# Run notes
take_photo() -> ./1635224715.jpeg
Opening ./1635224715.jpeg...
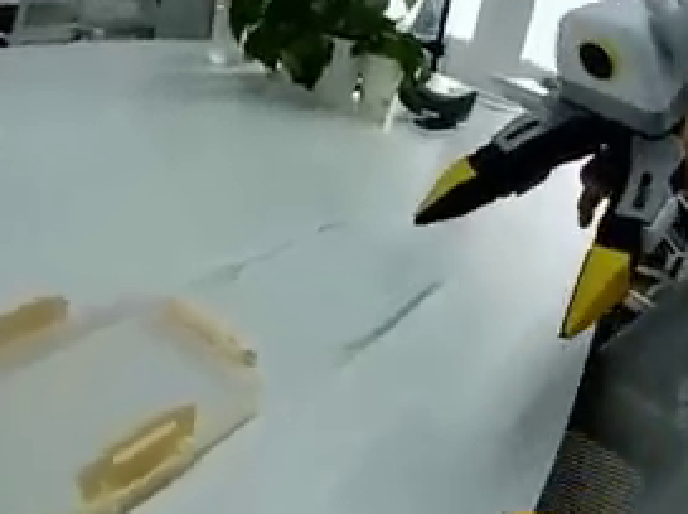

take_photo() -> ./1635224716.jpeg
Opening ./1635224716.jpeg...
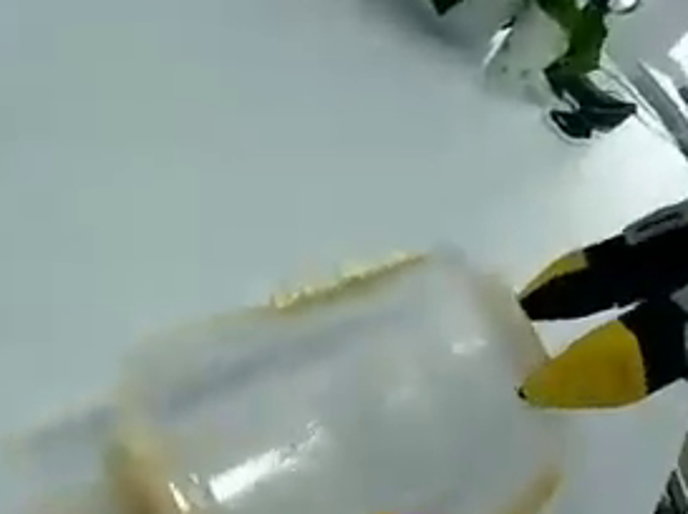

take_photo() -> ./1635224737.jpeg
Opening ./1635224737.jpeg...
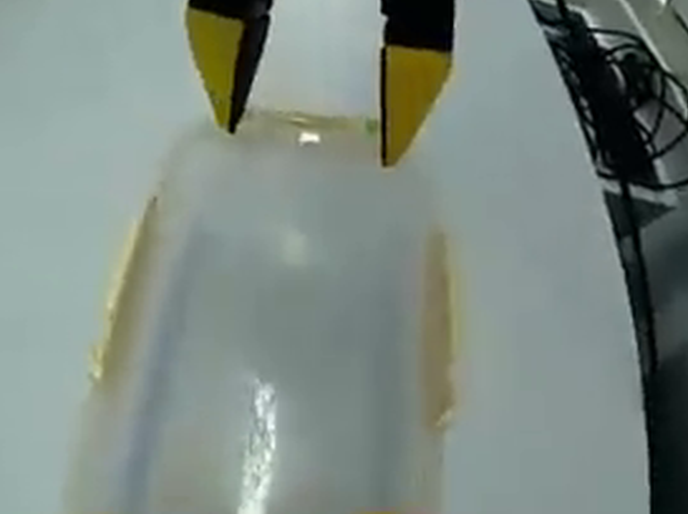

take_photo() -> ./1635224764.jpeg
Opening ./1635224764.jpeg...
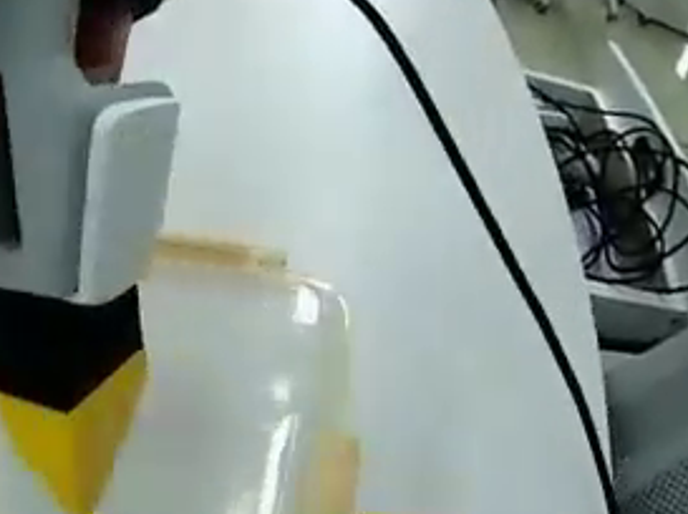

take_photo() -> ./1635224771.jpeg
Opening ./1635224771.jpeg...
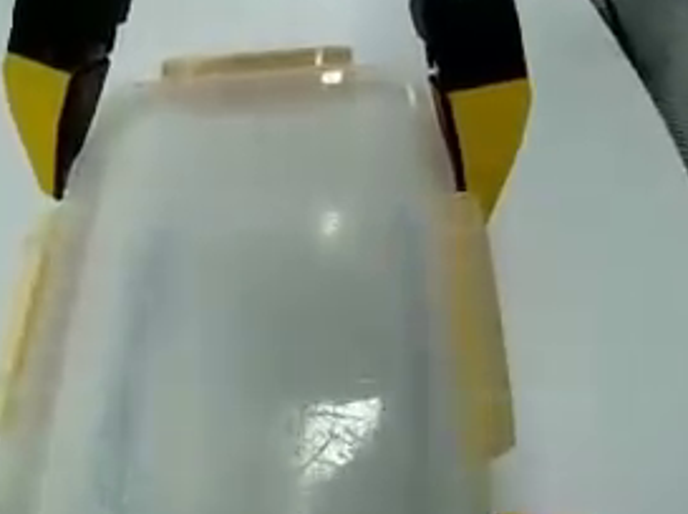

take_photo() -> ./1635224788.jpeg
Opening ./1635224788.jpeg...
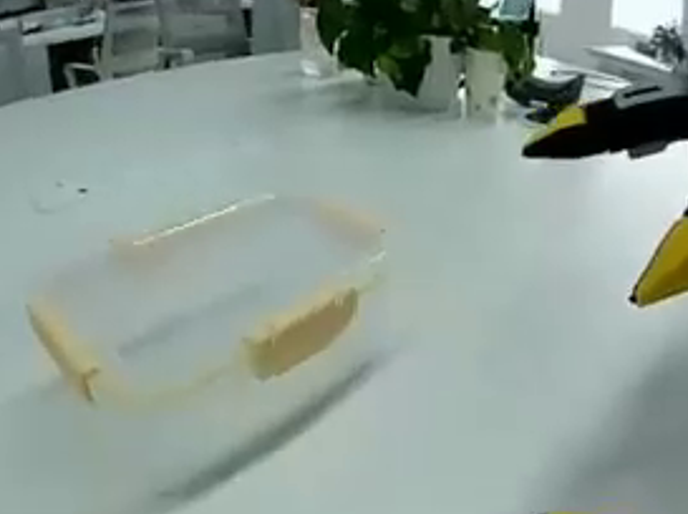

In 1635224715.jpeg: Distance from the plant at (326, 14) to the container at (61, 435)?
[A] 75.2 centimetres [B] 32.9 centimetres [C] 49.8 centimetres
[A]
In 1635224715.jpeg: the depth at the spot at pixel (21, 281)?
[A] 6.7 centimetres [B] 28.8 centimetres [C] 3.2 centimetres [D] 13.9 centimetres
[B]
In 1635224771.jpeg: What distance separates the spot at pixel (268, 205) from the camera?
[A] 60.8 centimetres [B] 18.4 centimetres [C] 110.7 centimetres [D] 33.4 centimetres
[B]
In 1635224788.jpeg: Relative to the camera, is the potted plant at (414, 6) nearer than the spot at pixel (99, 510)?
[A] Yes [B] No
[B]
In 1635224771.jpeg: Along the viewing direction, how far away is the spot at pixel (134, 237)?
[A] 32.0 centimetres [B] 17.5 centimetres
[B]
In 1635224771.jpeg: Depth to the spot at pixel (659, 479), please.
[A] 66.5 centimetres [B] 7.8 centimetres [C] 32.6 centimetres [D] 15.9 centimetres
[D]
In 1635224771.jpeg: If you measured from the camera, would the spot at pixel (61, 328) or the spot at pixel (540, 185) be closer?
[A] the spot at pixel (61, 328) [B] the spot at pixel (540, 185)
[A]
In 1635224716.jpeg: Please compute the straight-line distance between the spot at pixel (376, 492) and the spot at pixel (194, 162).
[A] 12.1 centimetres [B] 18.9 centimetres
[B]
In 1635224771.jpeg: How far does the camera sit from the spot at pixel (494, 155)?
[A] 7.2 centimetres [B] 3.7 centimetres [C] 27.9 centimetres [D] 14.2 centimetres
[D]
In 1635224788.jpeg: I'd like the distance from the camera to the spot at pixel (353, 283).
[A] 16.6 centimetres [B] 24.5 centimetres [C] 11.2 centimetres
[B]
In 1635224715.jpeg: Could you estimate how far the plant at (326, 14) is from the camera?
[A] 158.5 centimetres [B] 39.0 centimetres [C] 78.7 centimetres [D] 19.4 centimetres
[C]
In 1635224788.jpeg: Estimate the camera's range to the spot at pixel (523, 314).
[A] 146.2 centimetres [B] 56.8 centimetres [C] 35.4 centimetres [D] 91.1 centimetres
[C]
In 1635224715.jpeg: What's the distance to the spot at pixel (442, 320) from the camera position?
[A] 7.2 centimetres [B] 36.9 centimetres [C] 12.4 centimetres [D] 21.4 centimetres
[B]
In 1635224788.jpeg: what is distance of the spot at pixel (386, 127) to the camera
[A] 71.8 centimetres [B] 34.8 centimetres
[A]
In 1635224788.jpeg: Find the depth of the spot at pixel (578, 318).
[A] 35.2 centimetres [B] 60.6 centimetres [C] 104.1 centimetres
[A]
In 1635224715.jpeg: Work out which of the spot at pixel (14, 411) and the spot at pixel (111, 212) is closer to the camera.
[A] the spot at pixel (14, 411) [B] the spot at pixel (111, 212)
[A]
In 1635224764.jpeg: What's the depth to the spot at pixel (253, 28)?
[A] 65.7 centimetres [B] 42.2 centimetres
[B]
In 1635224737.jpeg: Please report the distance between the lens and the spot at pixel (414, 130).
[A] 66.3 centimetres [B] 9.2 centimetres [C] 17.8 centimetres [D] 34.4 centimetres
[C]
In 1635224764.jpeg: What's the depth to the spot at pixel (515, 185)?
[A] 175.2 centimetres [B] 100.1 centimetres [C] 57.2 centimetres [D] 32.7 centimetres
[D]
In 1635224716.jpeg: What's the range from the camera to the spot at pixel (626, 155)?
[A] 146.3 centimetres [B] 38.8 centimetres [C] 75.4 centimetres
[C]
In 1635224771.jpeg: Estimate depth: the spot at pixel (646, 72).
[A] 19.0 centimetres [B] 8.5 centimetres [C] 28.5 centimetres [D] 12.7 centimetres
[C]
